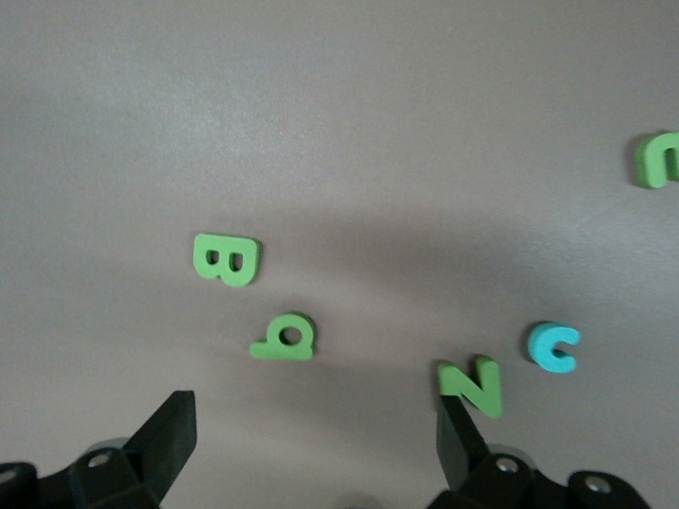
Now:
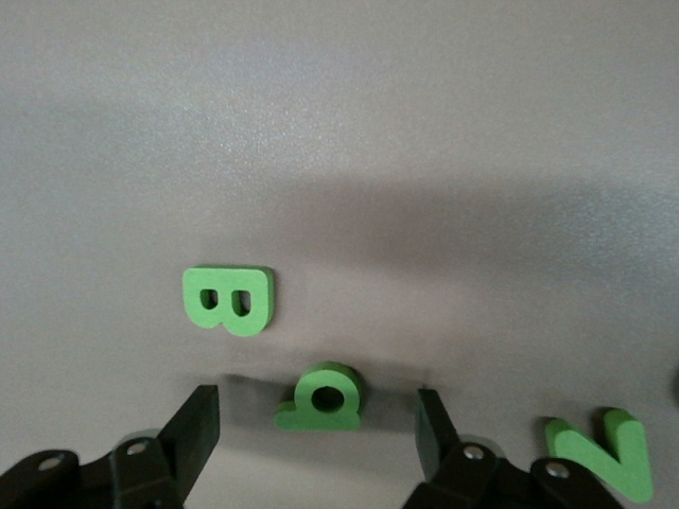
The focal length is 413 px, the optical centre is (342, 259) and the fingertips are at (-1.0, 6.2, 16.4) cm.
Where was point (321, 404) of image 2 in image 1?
[285, 339]
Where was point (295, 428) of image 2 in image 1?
[264, 356]
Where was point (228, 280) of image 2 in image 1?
[228, 245]
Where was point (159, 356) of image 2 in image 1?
[167, 298]
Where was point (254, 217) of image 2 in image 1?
[250, 203]
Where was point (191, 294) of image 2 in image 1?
[199, 252]
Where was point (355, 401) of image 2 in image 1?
[310, 339]
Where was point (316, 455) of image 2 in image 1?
[277, 378]
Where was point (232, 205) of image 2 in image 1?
[235, 192]
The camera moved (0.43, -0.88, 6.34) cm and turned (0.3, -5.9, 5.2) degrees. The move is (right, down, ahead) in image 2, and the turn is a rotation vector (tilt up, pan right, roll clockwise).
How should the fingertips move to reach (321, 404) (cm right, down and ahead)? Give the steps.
Same point in image 1: (285, 339)
Lens distortion: small
Without the rotation = (285, 339) rotated by (-0.3, 5.9, -5.2) degrees = (335, 343)
Parallax in y = 343 - 404 = -61 px
Pixels from centre = 343 - 259 = 84 px
Depth = (focal length * move down - pixels from centre * move ahead) / parallax = (413 * (-0.88) - 84 * 6.34) / (-61) = (-363.44 - 532.56) / (-61) = -896 / (-61) = 14.7 cm
Right of the camera = (x - centre x) * depth / focal length = (321 - 342) * 14.7 / 413 = -0.7 cm
Down from the camera = (y - centre y) * depth / focal length = (404 - 259) * 14.7 / 413 = 5.2 cm
Offset = (right, down, depth) - fingertips = (-0.7, 5.2, 14.7) - (-1.0, 6.2, 16.4) = (0.3, -1.0, -1.7) cm
Between the fingers? maybe
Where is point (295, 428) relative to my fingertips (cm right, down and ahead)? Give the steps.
Same point in image 1: (264, 356)
Lens distortion: small
Without the rotation = (264, 356) rotated by (-0.3, 5.9, -5.2) degrees = (316, 362)
Parallax in y = 362 - 428 = -66 px
Pixels from centre = 362 - 259 = 103 px
Depth = (focal length * move down - pixels from centre * move ahead) / parallax = (413 * (-0.88) - 103 * 6.34) / (-66) = (-363.44 - 653.02) / (-66) = -1016.46 / (-66) = 15.4 cm
Right of the camera = (x - centre x) * depth / focal length = (295 - 342) * 15.4 / 413 = -1.8 cm
Down from the camera = (y - centre y) * depth / focal length = (428 - 259) * 15.4 / 413 = 6.3 cm
Offset = (right, down, depth) - fingertips = (-1.8, 6.3, 15.4) - (-1.0, 6.2, 16.4) = (-0.8, 0.1, -1.0) cm
Between the fingers? yes
